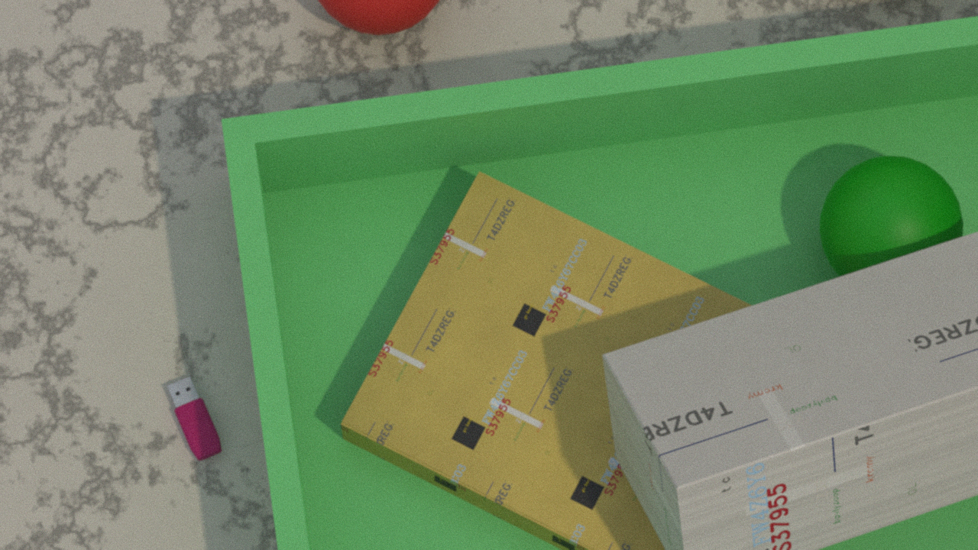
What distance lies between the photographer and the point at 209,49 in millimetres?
1662

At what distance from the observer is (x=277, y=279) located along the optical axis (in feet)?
5.33

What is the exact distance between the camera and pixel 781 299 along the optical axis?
153.6 cm

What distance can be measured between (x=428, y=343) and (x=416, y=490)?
6.9cm

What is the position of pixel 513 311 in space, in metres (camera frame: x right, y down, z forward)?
(0.011, 0.017, 1.591)

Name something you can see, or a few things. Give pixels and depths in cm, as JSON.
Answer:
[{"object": "ball", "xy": [886, 213], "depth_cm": 156.7}]

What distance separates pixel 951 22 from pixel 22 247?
1.480ft

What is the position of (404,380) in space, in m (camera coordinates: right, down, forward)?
(-0.039, 0.049, 1.581)

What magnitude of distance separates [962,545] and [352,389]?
293 millimetres

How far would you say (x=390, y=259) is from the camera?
1.63 metres

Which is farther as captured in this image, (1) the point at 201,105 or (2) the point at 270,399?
(1) the point at 201,105

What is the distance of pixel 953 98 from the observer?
5.425ft

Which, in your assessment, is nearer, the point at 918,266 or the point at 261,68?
the point at 918,266

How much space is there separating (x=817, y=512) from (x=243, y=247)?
28.6 centimetres

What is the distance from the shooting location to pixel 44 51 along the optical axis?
166.2cm

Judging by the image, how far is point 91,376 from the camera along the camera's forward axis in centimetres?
161.3

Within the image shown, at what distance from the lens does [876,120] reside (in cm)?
165.0
